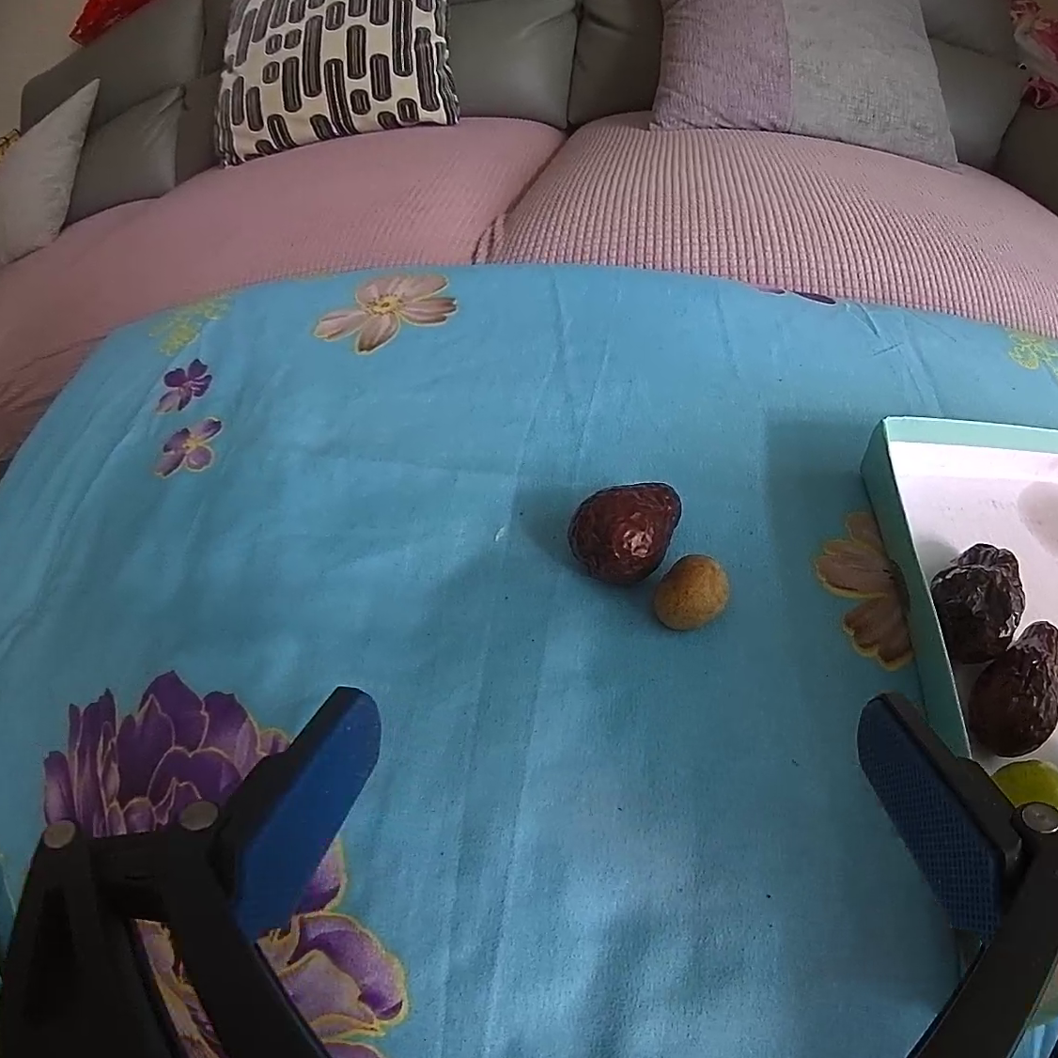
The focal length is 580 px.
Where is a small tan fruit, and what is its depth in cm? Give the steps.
Location: (690, 597)
Edges: (662, 623), (719, 566)
Span in pixels = √((719 - 662)² + (623 - 566)²) = 81 px
Actual span ≈ 2.6 cm
Depth = focal length · actual span / span in pixels = 580 · 2.6 / 81 = 18.6 cm
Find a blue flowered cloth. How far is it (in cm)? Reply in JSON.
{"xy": [616, 850], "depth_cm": 14.4}
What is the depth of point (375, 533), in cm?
21.1
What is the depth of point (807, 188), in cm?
42.9
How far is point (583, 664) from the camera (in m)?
0.182
